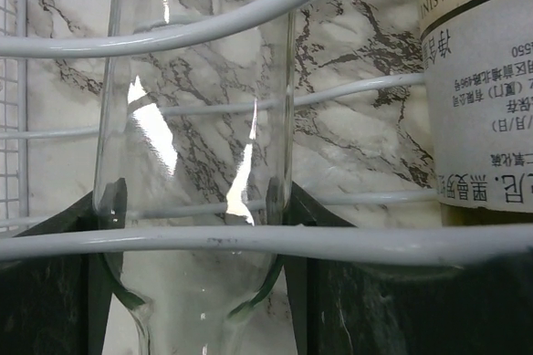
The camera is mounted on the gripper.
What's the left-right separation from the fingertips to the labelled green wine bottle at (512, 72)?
2.6 in to the right

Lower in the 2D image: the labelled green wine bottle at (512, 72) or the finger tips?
the finger tips

